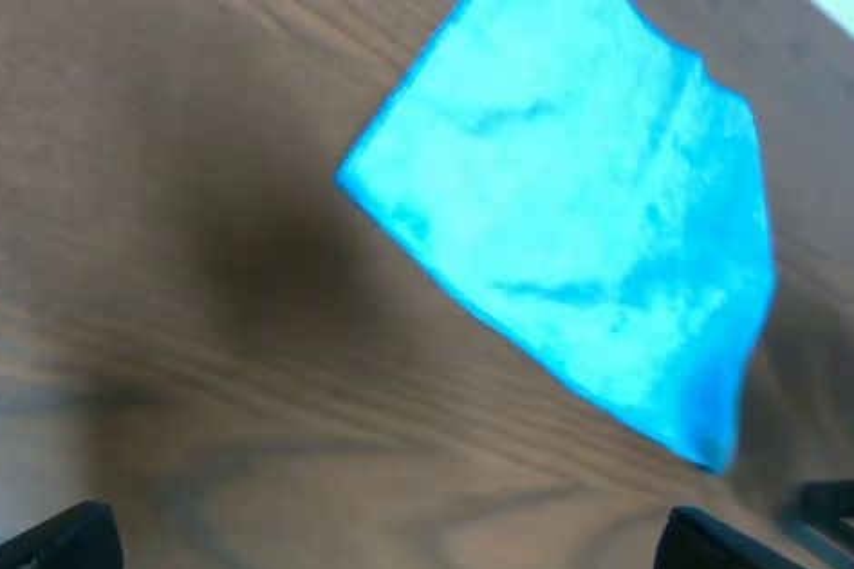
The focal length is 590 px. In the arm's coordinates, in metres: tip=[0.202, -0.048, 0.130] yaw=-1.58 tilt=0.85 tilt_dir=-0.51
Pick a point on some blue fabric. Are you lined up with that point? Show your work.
Blue fabric: pixel (551, 165)
Going straight down, the gripper lands at: (190, 504)
Gap right in the picture ≈ 0.189 m
Gap up in the picture ≈ 0.194 m
Picture right, in the arm's axes = (cos(yaw), sin(yaw)) = (cos(-1.58), sin(-1.58)) = (-0.009, -1.000)
Picture up, in the arm's axes = (-sin(yaw), cos(yaw)) = (1.000, -0.009)
Move = gap right * picture right + gap up * picture up = 0.189 * (-0.009, -1.000) + 0.194 * (1.000, -0.009) = (0.192, -0.191) m
New position = tip + move = (0.202, -0.048) + (0.192, -0.191) = (0.394, -0.239) m
Length of the move = sqrt(0.192^2 + (-0.191)^2) = 0.271 m
Lined up (within 0.02 m)? 0.271 >= 0.02, so no
